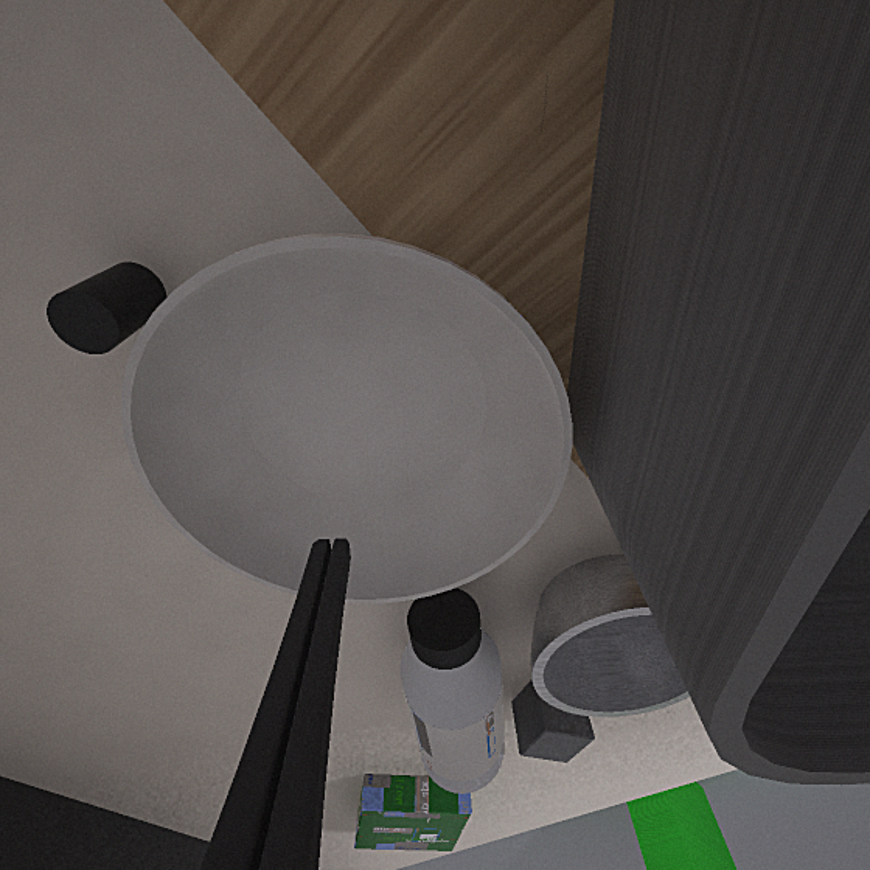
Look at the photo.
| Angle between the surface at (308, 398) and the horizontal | 0° |
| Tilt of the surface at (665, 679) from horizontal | 79° |
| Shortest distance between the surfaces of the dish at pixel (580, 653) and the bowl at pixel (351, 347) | 4.9 centimetres |
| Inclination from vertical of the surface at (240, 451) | 50° |
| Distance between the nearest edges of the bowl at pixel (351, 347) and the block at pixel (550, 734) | 13.0 centimetres |
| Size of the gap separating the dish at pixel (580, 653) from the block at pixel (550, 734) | 2.9 centimetres |
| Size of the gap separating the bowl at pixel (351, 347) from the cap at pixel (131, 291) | 0.8 centimetres |
